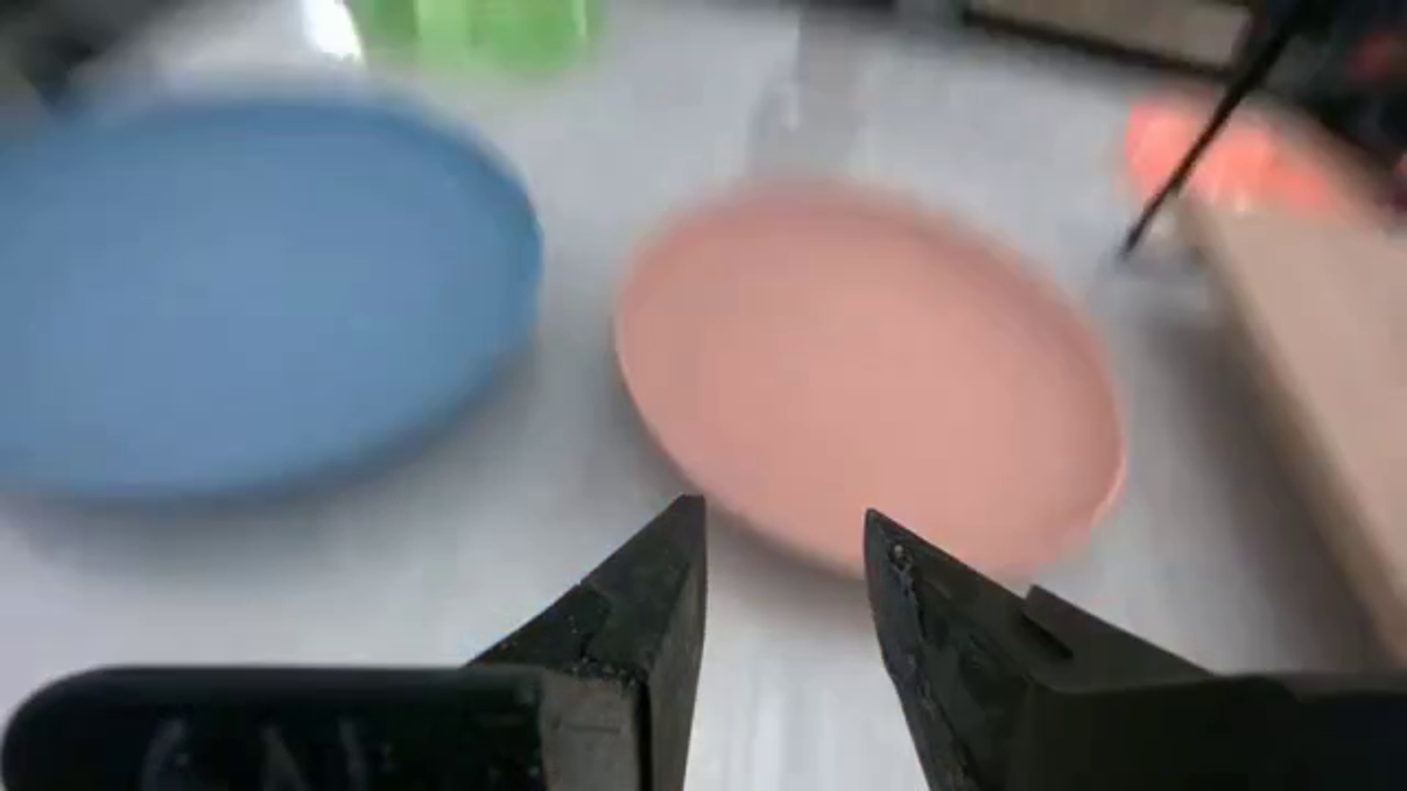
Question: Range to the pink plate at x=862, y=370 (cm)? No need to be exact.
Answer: 29

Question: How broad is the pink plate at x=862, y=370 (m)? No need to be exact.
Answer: 0.18

